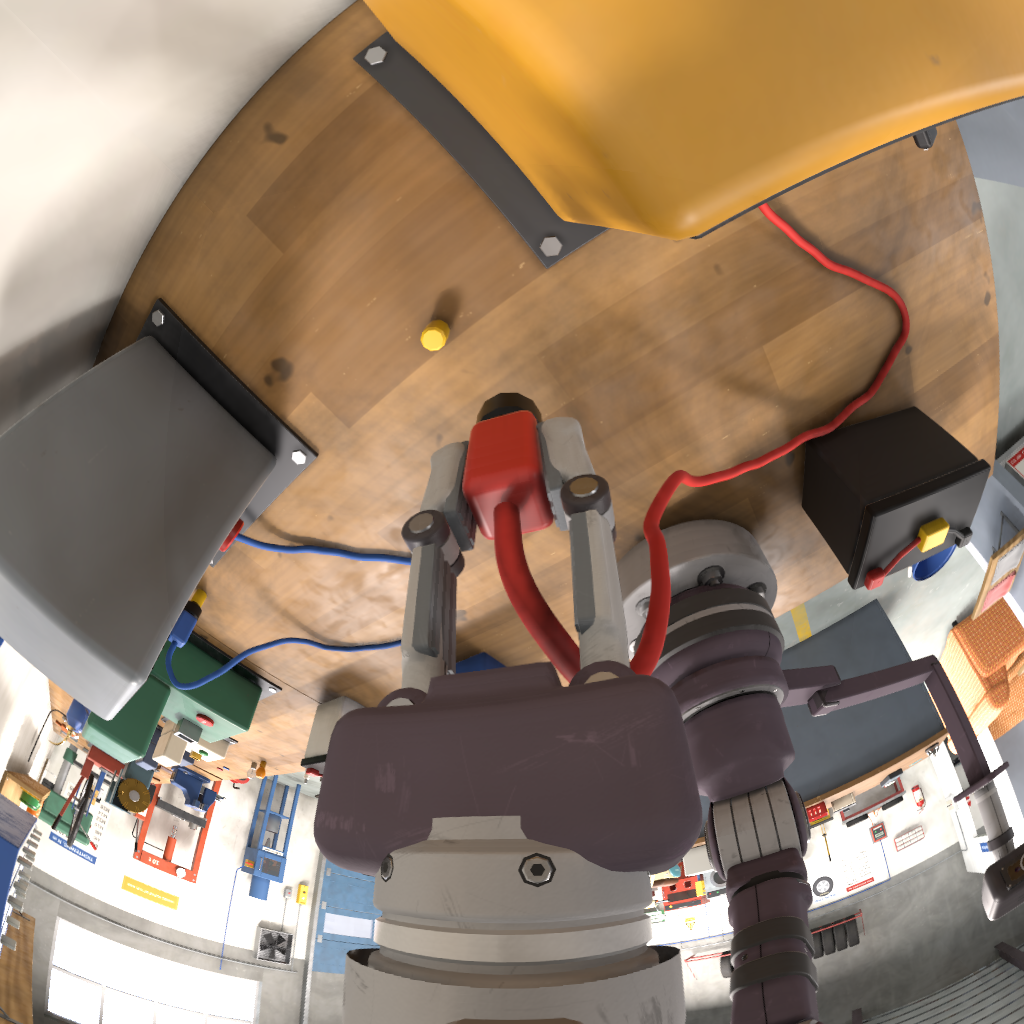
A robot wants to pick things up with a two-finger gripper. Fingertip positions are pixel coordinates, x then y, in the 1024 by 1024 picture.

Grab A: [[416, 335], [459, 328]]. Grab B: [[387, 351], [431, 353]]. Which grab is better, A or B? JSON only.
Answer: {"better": "A", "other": "finger_hits_object"}

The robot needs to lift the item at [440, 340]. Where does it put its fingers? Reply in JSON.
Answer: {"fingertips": [[412, 317], [462, 345]]}

